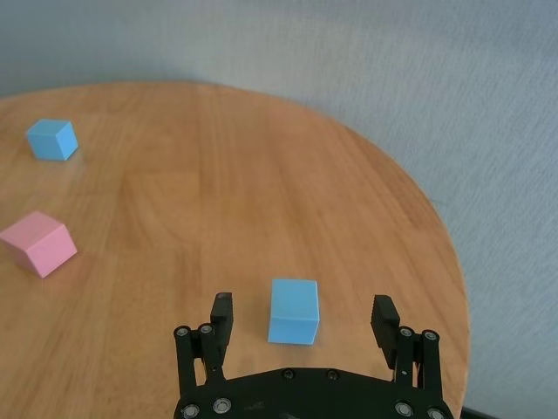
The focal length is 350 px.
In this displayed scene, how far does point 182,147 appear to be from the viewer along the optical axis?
0.395 meters

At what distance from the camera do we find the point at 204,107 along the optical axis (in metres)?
0.476

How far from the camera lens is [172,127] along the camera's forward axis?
42.8 centimetres

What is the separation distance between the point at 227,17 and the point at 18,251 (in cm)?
40.1

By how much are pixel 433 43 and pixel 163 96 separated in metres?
0.366

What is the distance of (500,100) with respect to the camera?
437 mm

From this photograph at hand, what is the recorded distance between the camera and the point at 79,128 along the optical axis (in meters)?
0.405

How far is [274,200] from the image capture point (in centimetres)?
33.6

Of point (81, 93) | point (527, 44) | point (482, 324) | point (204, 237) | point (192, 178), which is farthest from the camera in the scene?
point (482, 324)

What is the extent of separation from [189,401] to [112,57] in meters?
0.621

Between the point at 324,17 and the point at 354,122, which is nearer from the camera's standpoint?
the point at 324,17

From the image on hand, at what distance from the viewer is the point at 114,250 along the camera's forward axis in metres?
0.272

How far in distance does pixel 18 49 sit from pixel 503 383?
1.211 meters

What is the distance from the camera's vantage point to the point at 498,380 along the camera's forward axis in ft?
2.547

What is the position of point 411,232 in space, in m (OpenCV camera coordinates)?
(0.122, 0.019, 0.316)

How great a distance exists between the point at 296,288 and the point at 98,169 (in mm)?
250

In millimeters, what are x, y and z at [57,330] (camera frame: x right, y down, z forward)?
(-141, 76, 218)

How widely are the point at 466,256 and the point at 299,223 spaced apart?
42.4cm

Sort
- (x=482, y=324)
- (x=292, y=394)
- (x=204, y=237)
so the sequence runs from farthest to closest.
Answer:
(x=482, y=324) → (x=204, y=237) → (x=292, y=394)

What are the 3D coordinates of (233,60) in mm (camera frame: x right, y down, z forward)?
(-69, -225, 513)

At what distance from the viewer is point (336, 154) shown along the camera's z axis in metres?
0.410

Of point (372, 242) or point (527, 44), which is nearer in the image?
point (372, 242)
